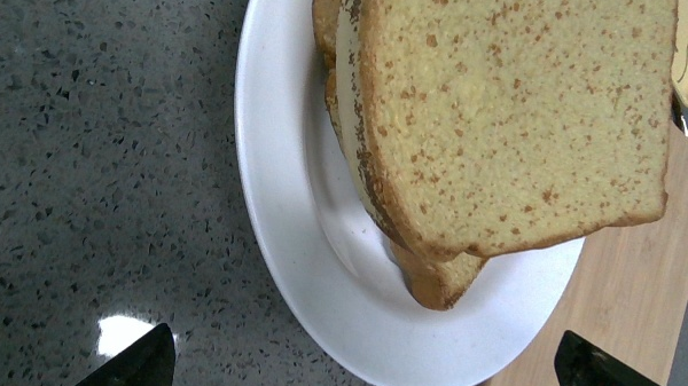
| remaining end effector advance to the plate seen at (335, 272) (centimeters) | 5.1 |
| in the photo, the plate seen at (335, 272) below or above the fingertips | above |
